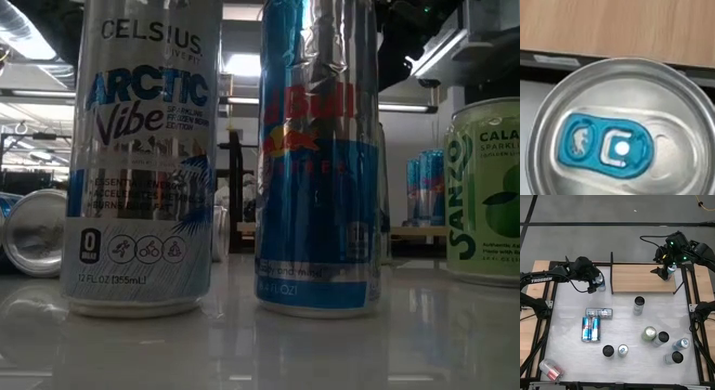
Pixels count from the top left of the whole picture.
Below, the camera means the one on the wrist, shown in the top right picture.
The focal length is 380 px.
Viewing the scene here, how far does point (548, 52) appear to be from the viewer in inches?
8.38

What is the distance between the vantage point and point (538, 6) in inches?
8.80

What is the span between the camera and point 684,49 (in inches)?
7.98

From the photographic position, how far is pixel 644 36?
208mm

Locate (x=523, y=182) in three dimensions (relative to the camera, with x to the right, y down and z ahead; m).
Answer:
(-0.058, 0.052, 0.234)

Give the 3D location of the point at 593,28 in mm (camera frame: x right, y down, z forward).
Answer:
(-14, -39, 213)

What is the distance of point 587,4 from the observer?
0.721 ft

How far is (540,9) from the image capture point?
0.730 ft

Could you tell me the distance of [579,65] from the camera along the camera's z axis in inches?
8.56

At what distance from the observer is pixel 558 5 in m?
0.222
